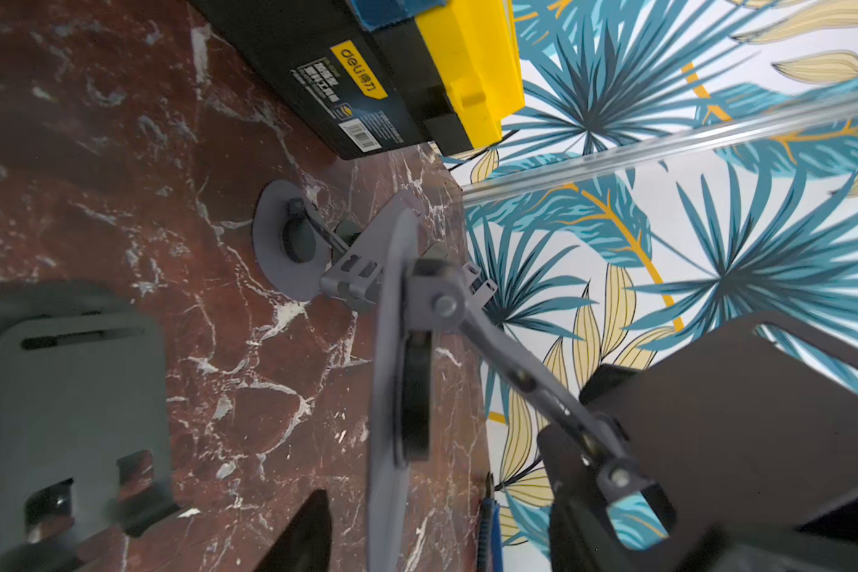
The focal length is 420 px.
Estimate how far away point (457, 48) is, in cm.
26.6
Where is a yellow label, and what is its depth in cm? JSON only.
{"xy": [345, 51], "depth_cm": 28.1}
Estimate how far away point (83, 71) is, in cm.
19.0
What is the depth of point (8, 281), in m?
0.154
